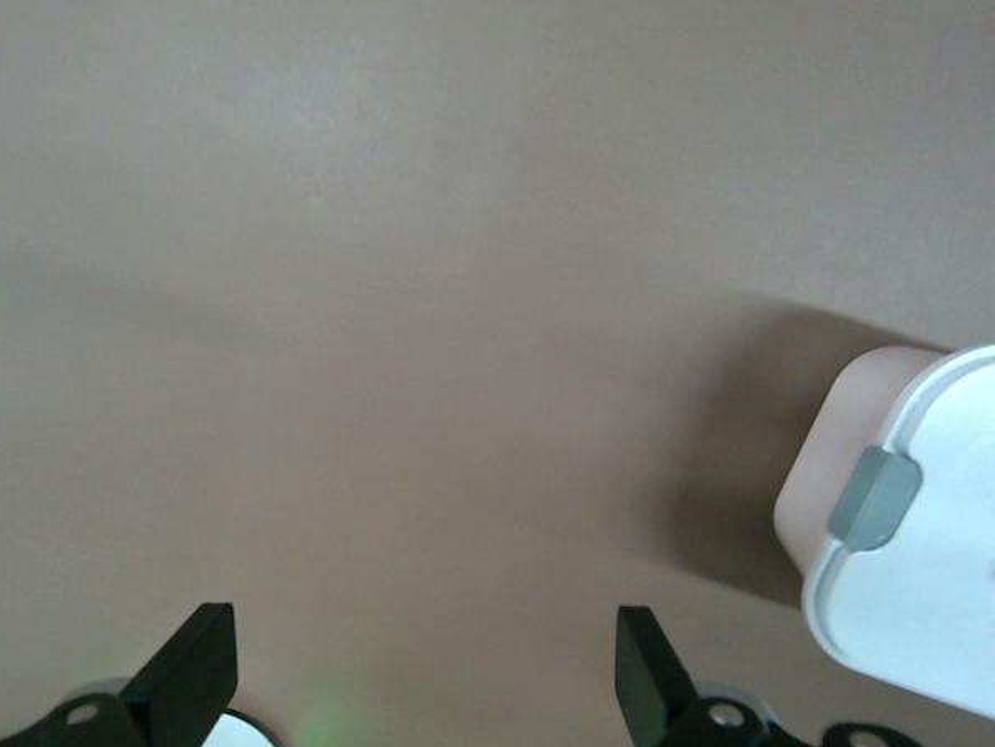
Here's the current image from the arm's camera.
### Forward gap along the approach axis between gripper tips and the white lid at column 900, row 580?
About 9.8 inches along the axis.

### how much do we shift the wrist sideways to center the fingers on the white lid at column 900, row 580
Estimate: 11.6 inches right.

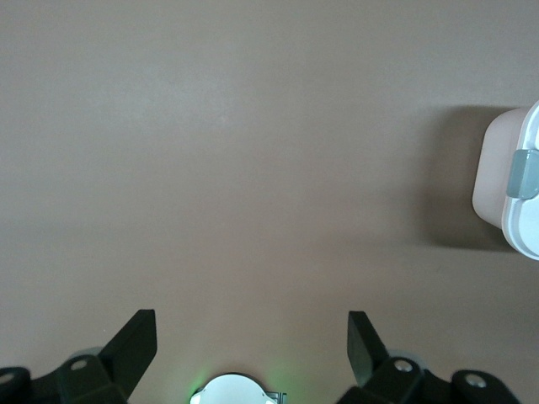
### Forward gap along the approach axis between gripper tips and the white lid at column 520, row 209?
About 11.0 inches along the axis.

### how much do we shift the wrist sideways to center the fingers on the white lid at column 520, row 209
Estimate: 13.6 inches right.

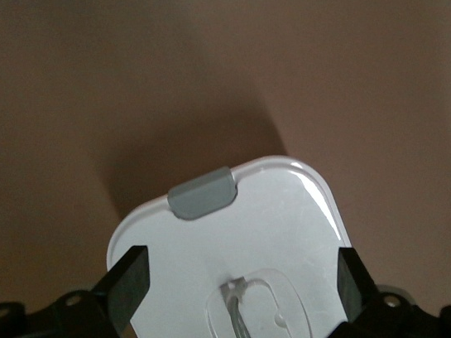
### Forward gap along the approach axis between gripper tips and the white lid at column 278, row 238?
About 6.3 inches along the axis.

### how much do we shift the wrist sideways to center the fingers on the white lid
Estimate: 1.0 inches right.

